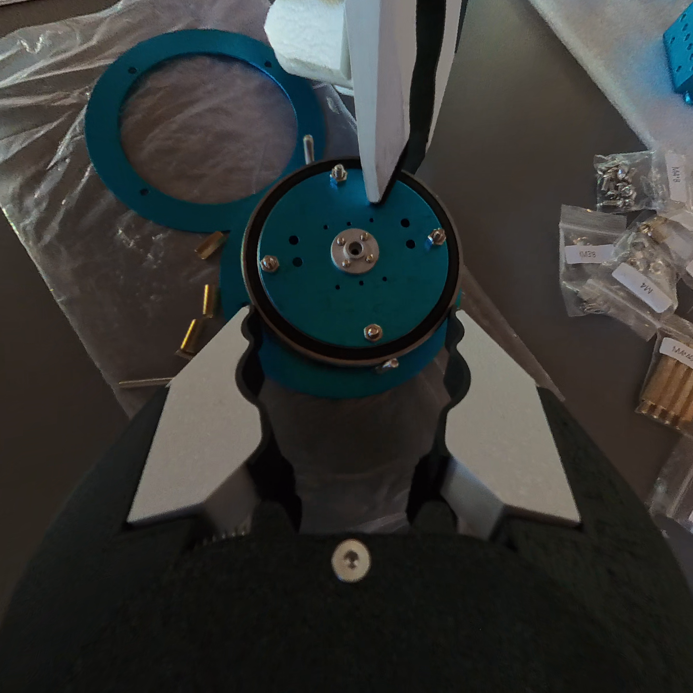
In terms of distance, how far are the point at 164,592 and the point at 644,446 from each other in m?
0.209

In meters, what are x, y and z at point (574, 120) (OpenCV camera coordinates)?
(0.140, -0.138, 0.186)

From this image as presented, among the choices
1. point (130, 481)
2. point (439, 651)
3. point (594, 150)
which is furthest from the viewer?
point (594, 150)

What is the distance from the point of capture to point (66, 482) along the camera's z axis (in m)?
0.141

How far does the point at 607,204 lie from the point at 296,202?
0.581ft

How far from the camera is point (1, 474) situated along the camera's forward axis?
14.0 cm

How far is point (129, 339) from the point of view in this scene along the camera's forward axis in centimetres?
15.2

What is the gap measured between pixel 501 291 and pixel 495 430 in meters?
0.115

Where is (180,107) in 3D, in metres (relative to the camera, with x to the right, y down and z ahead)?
(-0.088, -0.128, 0.171)

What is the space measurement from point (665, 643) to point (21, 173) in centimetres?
26.6

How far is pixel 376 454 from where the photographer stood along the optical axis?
0.150 metres

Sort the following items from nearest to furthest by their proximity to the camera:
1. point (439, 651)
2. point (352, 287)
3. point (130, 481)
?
point (439, 651), point (130, 481), point (352, 287)

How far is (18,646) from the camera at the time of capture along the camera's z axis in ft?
0.154

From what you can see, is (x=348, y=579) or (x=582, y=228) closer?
(x=348, y=579)

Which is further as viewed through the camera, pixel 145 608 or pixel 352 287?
pixel 352 287

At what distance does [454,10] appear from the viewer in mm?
128

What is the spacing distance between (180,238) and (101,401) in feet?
0.274

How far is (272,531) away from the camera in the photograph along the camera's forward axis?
5.7 centimetres

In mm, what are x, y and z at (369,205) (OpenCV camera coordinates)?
(11, -63, 140)

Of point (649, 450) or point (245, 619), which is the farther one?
point (649, 450)

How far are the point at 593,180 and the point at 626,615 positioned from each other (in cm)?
21.9

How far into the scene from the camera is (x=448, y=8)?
0.401ft

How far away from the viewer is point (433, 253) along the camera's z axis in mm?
136
